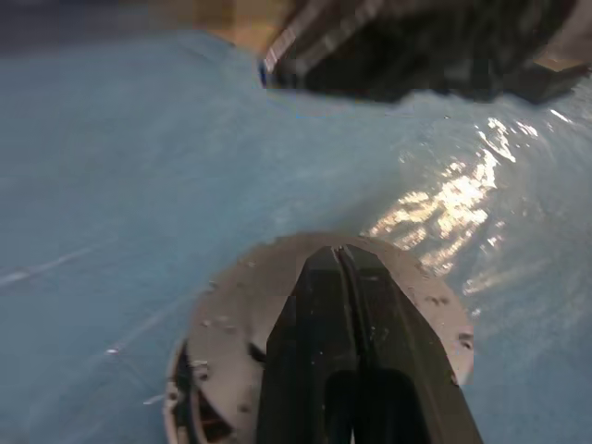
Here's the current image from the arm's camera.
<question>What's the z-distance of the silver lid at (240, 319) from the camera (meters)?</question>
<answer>0.092 m</answer>
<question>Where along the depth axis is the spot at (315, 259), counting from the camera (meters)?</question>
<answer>0.083 m</answer>
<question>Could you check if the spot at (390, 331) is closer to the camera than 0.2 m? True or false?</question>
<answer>true</answer>
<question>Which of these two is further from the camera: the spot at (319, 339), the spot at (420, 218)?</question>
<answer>the spot at (420, 218)</answer>
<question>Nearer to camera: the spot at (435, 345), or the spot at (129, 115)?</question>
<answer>the spot at (435, 345)</answer>
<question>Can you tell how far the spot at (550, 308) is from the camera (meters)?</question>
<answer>0.209 m</answer>
